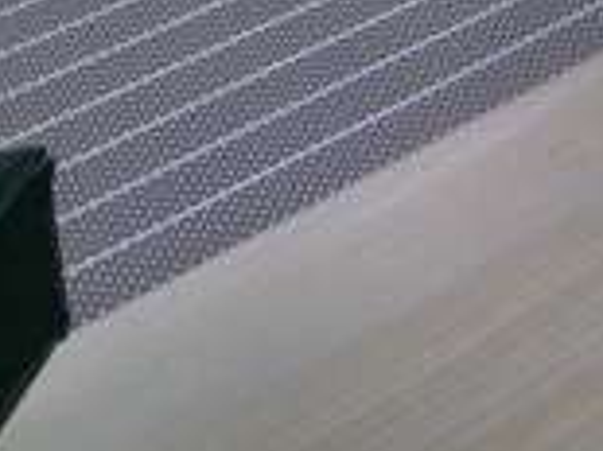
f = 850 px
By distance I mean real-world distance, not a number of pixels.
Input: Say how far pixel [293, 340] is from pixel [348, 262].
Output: About 0.8 in.
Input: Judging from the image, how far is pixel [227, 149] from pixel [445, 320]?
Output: About 2.5 in.
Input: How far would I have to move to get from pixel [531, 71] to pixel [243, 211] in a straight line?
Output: About 3.1 in.
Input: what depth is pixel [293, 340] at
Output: About 7.0 in.
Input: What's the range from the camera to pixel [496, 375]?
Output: About 6.8 in.
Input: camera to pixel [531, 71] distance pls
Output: About 8.0 in.
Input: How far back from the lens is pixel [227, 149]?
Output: About 7.8 in.
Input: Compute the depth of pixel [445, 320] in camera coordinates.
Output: About 7.0 in.
